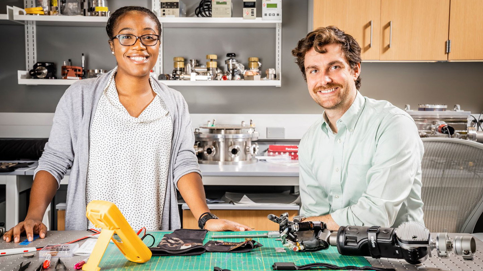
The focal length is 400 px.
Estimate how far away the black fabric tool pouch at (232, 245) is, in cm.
110.0
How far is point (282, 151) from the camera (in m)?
2.787
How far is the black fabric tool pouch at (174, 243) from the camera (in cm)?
111.7
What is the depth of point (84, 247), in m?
1.088
